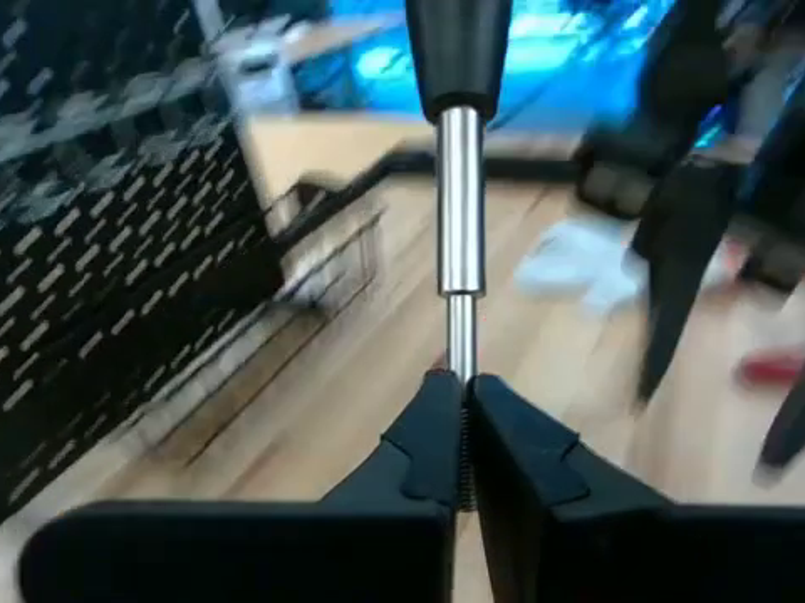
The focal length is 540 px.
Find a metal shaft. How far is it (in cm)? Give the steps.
Pixel: (460, 131)
Edges: (461, 108), (461, 377)
Span in pixels = 377 - 108 = 269 px
Physical span ≈ 5.2 cm
Distance = focal length · physical span / span in pixels = 540 · 5.2 / 269 = 10.4 cm
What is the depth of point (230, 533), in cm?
3.4
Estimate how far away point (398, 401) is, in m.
0.40
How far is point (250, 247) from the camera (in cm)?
46.5
